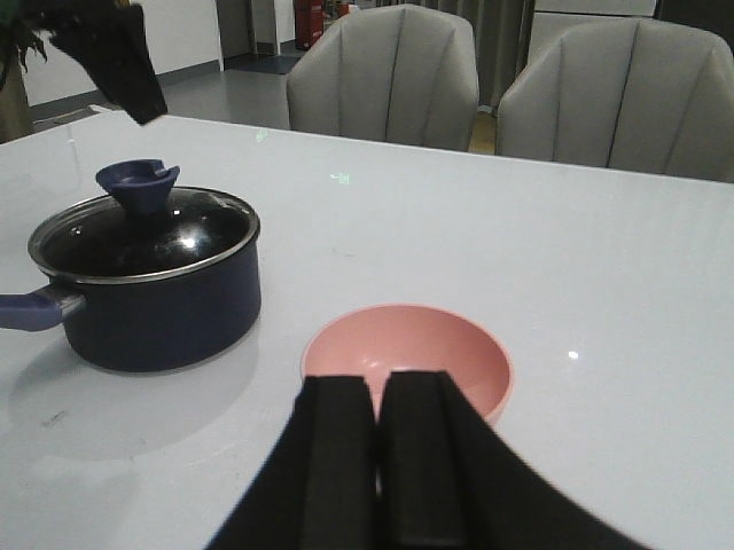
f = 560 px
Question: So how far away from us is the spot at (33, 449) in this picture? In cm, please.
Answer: 37.0 centimetres

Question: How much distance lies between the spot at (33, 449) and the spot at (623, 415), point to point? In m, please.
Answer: 0.399 metres

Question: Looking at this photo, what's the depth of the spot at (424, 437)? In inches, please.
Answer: 3.5 inches

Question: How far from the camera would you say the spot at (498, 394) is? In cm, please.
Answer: 34.5 centimetres

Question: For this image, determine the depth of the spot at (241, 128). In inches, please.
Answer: 40.7 inches

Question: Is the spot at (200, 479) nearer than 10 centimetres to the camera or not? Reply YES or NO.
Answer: NO

